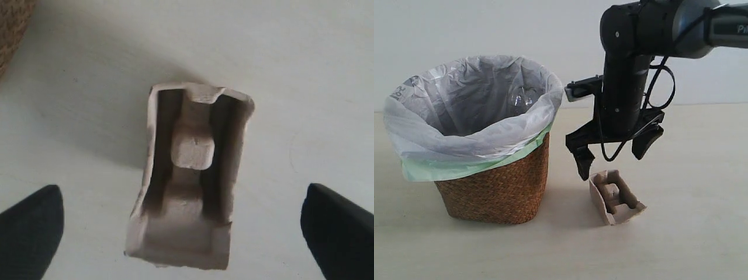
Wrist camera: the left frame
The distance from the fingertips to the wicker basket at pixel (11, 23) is 14.3 cm.
